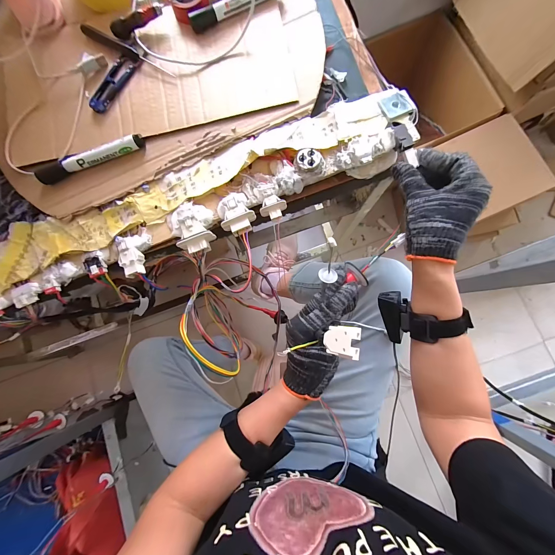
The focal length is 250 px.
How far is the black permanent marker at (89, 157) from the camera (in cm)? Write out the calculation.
Opposite edges: (37, 179), (143, 138)
Actual size across the view ≈ 14.6 cm
Apparent size = √((143 - 37)² + (179 - 138)²) = 114 px
Distance from the camera = focal length · actual size / apparent size = 250 · 14.6 / 114 = 32.0 cm
